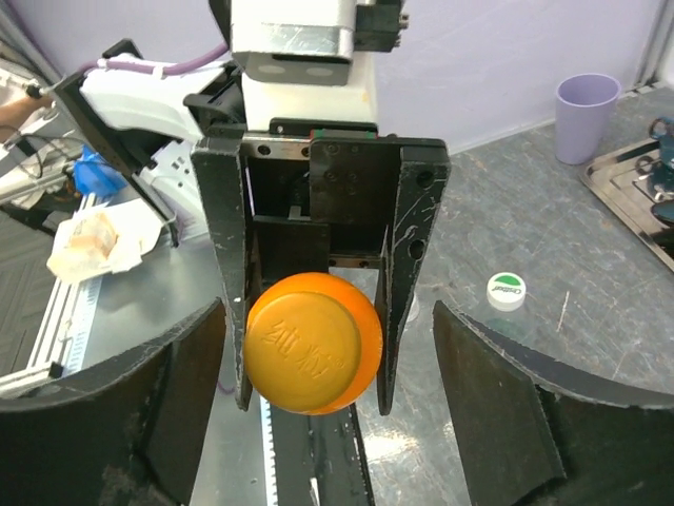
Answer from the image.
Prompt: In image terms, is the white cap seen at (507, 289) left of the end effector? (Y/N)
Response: N.

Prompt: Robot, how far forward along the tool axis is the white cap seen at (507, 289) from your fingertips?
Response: 12.7 cm.

